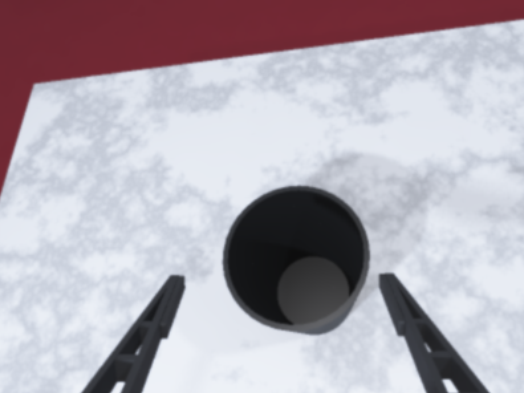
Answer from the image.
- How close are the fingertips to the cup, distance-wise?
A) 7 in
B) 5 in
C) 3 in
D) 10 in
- A
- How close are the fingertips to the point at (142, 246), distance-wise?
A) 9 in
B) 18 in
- A
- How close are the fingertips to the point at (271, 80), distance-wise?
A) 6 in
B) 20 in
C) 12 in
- C
